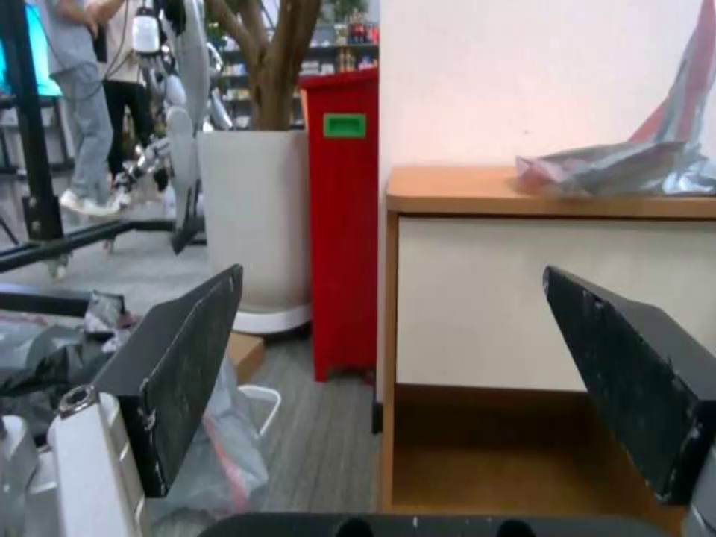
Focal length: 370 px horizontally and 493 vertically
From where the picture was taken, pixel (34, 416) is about 0.601m away.
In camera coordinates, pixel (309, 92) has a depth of 0.859m.
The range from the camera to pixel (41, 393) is 0.627m.
